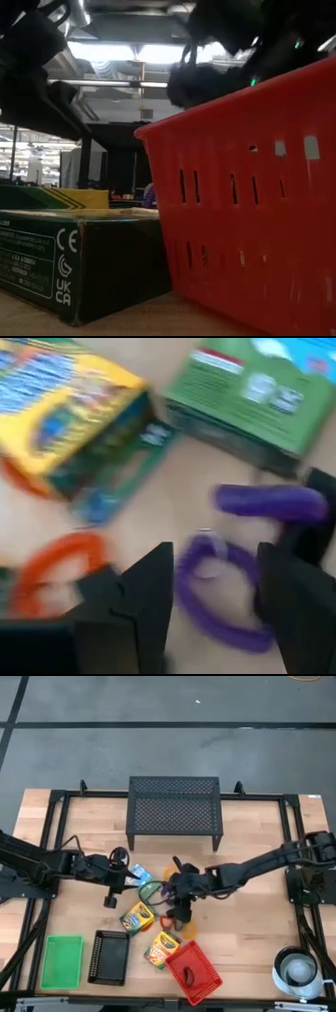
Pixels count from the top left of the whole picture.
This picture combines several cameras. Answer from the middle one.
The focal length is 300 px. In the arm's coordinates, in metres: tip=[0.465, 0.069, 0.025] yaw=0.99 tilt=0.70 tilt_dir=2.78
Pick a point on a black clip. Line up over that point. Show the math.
Black clip: at (319, 539)
Spot straight below the gripper: (226, 566)
Offset right in the picture ≈ 0.037 m
Offset up in the picture ≈ 0.007 m
Picture right, in the arm's axes = (cos(yaw), sin(yaw)) = (cos(0.99), sin(0.99)) = (0.549, 0.836)
Picture up, in the arm's axes = (-sin(yaw), cos(yaw)) = (-0.836, 0.549)
Move = offset right × picture right + offset up × picture up = 0.037 × (0.549, 0.836) + 0.007 × (-0.836, 0.549) = (0.014, 0.035) m
Goal = tip + move = (0.465, 0.069) + (0.014, 0.035) = (0.479, 0.104) m
Distance to move = √(0.014² + 0.035²) = 0.038 m
Lined up before the move (within 0.02 m)? 0.038 ≥ 0.02, so no
